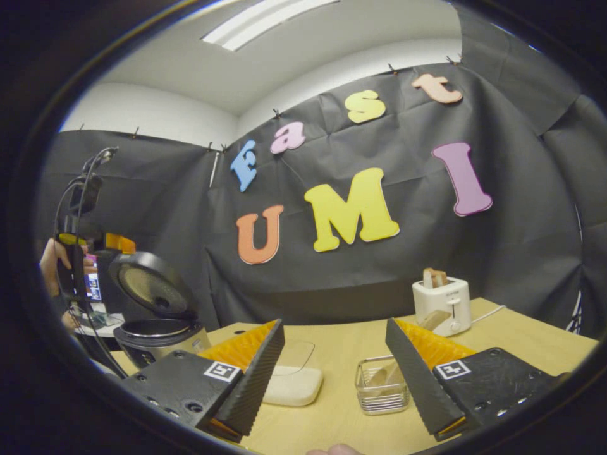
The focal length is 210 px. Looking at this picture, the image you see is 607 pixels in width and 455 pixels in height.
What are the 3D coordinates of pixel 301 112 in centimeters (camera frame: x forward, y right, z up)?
(114.1, -3.9, 82.6)

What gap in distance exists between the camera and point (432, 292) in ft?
1.340

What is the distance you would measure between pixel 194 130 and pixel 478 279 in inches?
101.95

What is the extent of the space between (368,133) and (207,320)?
1399 millimetres

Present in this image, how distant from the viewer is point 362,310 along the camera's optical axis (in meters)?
0.708

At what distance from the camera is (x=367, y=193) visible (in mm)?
759

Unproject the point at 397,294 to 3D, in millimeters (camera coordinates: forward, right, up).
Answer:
(650, 329, -264)

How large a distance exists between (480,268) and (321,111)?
3.836 feet

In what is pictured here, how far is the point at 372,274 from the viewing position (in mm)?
698

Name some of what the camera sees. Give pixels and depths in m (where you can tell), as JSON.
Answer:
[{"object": "rice cooker", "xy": [157, 335]}, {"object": "wooden table", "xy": [529, 340]}, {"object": "clear chopstick holder", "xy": [379, 387]}, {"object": "white rice container", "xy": [293, 385], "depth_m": 0.266}, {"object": "white toaster", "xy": [442, 301], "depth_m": 0.383}]

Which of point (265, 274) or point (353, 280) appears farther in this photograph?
point (265, 274)

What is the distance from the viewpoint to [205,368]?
6.5 centimetres

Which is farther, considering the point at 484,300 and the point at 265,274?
the point at 265,274

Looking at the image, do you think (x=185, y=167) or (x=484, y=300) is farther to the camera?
(x=185, y=167)

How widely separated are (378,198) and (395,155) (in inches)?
8.43

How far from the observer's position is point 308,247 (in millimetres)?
869

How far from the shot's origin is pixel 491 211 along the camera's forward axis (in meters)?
0.490

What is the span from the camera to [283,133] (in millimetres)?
1164
